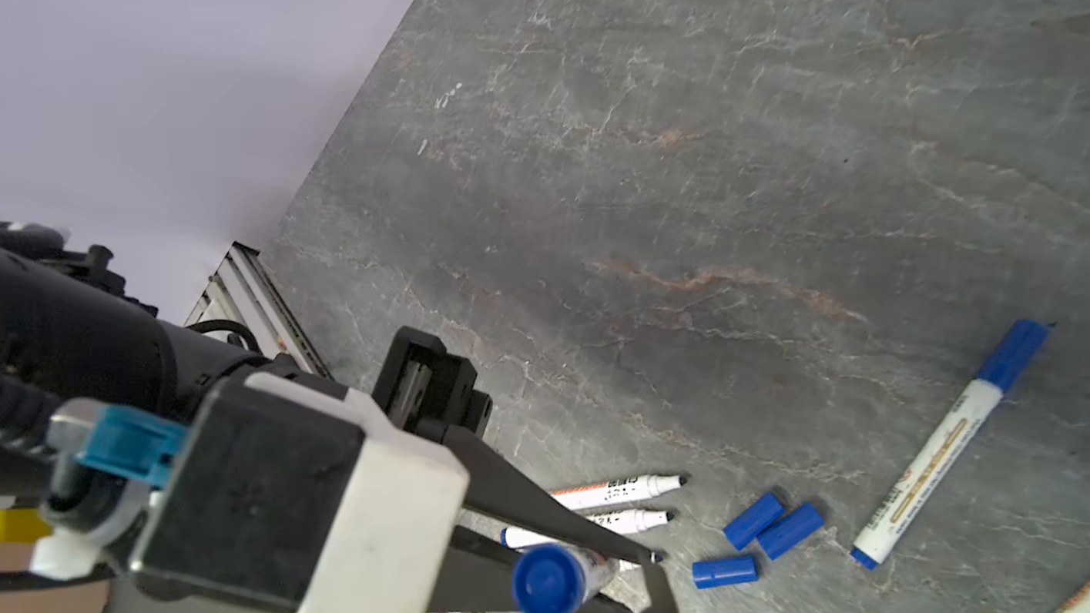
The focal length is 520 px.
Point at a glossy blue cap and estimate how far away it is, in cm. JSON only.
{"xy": [764, 510], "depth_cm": 28.8}
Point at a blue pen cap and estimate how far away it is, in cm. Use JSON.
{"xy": [1026, 337], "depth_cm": 24.8}
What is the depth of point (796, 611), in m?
0.28
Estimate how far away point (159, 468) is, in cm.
9.0
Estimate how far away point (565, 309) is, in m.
0.40
